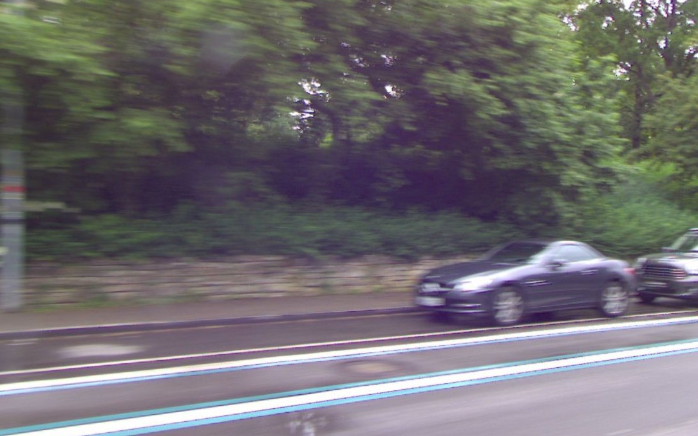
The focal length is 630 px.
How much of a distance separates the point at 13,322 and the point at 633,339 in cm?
797

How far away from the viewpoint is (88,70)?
31.2 feet

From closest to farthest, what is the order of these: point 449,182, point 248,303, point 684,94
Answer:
point 248,303
point 449,182
point 684,94

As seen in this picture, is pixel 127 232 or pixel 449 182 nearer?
pixel 127 232

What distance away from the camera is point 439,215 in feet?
46.7

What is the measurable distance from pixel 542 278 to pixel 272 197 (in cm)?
594

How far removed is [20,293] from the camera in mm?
9959

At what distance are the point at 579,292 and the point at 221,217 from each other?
6443mm

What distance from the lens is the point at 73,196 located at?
1077cm

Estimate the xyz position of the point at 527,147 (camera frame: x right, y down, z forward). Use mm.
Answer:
(4193, -1601, 14937)

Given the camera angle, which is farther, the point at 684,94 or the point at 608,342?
the point at 684,94

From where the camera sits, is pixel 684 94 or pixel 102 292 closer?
pixel 102 292

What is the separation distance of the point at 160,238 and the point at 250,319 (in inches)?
106

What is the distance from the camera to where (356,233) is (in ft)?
42.9

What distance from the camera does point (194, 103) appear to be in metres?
11.4

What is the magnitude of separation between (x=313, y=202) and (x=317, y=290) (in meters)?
2.39

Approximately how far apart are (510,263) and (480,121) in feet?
15.0

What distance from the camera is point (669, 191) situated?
72.7 ft

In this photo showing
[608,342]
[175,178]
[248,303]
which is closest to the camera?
[608,342]

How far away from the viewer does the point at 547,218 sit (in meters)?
17.9

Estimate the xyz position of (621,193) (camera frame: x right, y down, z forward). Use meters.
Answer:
(8.92, -0.76, 20.81)

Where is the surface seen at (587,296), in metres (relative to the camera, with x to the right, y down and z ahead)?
(4.04, 1.27, 10.79)

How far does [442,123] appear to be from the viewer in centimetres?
1529
